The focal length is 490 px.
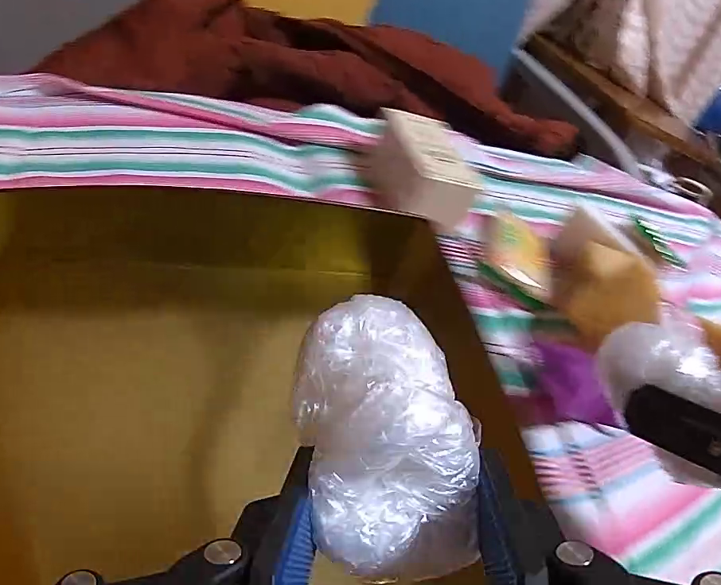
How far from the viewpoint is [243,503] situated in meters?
0.188

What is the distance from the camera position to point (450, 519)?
0.095 m

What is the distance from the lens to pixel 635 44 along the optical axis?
1022 mm

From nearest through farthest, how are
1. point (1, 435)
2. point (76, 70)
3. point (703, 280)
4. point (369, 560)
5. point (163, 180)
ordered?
point (369, 560) → point (1, 435) → point (163, 180) → point (76, 70) → point (703, 280)

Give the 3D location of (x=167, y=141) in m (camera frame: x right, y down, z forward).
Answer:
(-0.149, -0.118, 0.346)

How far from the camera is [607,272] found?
32.5 centimetres

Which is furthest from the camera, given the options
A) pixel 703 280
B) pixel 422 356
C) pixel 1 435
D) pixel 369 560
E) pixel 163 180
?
pixel 703 280

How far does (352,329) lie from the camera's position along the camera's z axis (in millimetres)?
122

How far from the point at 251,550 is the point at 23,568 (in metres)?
0.144

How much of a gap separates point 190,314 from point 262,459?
86 millimetres

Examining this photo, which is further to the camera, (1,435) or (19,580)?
(1,435)

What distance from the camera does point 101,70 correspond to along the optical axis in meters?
0.410

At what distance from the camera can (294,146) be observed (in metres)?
0.397

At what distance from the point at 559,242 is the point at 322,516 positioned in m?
0.357

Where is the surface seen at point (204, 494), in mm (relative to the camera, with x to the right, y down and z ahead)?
(-67, 83, 185)

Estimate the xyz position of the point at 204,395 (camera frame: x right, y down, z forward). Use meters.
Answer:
(-0.073, 0.047, 0.216)

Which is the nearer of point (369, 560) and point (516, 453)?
point (369, 560)

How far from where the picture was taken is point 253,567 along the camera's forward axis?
2.79 inches

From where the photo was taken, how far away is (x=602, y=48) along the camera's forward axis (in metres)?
1.104

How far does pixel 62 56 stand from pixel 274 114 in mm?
262

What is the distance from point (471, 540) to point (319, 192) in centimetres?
29.6

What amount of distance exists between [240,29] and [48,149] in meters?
0.321
